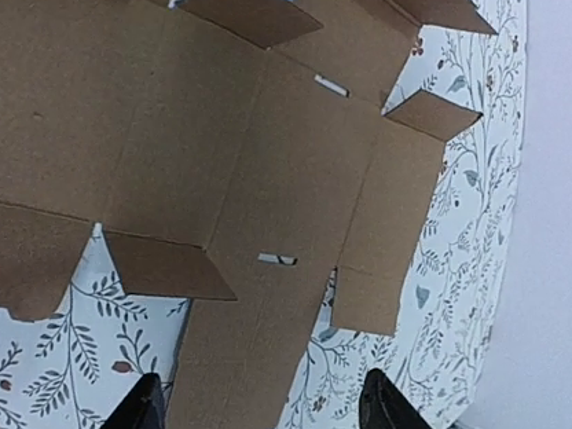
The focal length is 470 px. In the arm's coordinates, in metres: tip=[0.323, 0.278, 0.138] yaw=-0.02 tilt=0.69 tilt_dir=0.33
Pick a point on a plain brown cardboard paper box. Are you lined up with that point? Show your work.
Plain brown cardboard paper box: pixel (29, 103)
Spot straight below the gripper: (81, 230)
Offset right in the picture ~ -0.015 m
Offset up in the picture ~ 0.057 m
Picture right, in the arm's axes = (cos(yaw), sin(yaw)) = (cos(-0.02), sin(-0.02)) = (1.000, -0.020)
Picture up, in the arm's axes = (-sin(yaw), cos(yaw)) = (0.020, 1.000)
Move = offset right * picture right + offset up * picture up = -0.015 * (1.000, -0.020) + 0.057 * (0.020, 1.000) = (-0.014, 0.057) m
Goal = tip + move = (0.323, 0.278) + (-0.014, 0.057) = (0.309, 0.335) m
Distance to move = sqrt((-0.014)**2 + 0.057**2) = 0.059 m
Lined up (within 0.02 m)? 0.059 >= 0.02, so no
